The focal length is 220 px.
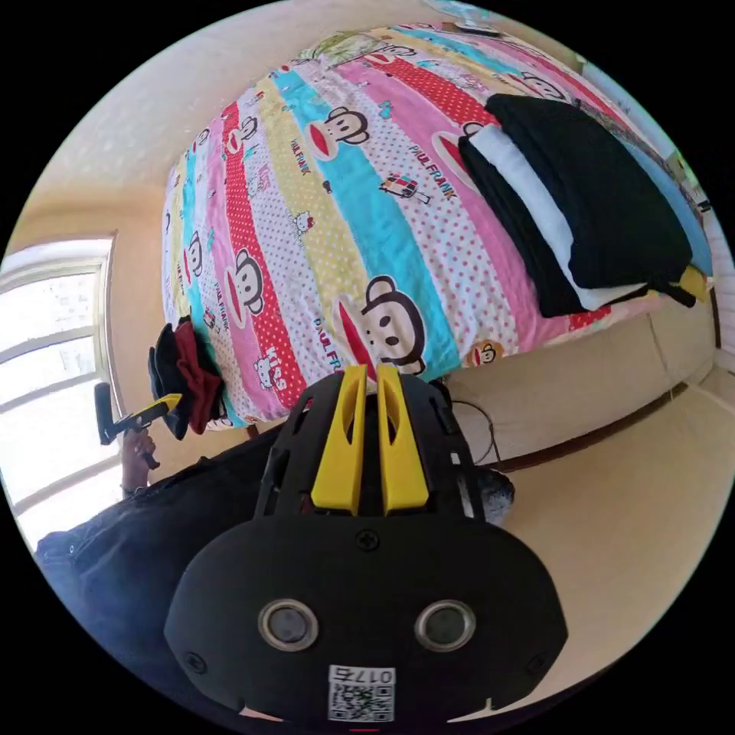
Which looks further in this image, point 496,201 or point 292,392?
point 292,392

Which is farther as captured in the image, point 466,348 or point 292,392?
point 292,392

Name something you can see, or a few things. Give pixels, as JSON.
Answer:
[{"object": "window", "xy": [45, 367]}]

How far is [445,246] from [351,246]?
6.84 inches

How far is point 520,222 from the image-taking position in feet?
0.767

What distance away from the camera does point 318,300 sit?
40.8 centimetres

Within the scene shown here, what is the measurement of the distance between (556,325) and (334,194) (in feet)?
1.620

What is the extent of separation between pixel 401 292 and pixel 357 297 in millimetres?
81

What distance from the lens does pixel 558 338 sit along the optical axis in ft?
0.928

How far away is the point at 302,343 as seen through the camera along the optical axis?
43.5 centimetres

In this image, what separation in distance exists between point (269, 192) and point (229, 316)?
1.175 feet

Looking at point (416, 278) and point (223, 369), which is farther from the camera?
point (223, 369)

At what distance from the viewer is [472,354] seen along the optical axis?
334 mm

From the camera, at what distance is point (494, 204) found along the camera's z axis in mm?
252

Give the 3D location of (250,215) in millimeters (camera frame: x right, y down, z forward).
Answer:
(-320, -434, 436)

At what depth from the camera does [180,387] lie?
468 millimetres

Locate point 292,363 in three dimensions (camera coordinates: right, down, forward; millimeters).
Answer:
(-167, -28, 453)

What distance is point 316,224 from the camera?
38.2 centimetres
